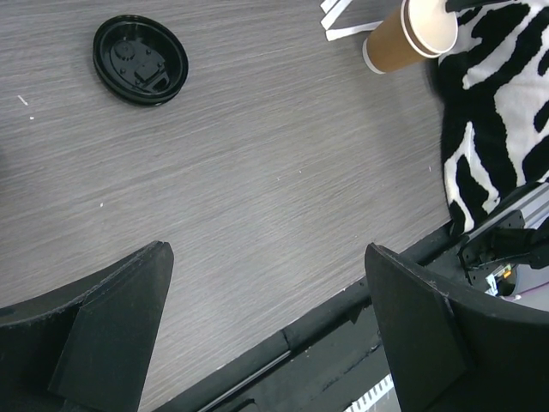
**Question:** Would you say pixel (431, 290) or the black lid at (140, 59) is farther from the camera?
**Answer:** The more distant is the black lid at (140, 59).

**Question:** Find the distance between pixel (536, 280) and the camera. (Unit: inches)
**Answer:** I'd estimate 26.5 in.

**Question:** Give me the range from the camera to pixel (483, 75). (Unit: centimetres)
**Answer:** The camera is 51.2 cm from pixel (483, 75).

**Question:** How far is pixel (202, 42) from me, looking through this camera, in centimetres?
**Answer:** Approximately 39.7 cm.

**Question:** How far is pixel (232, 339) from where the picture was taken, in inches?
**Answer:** It's 15.3 in away.

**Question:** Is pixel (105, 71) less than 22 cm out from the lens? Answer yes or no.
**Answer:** No

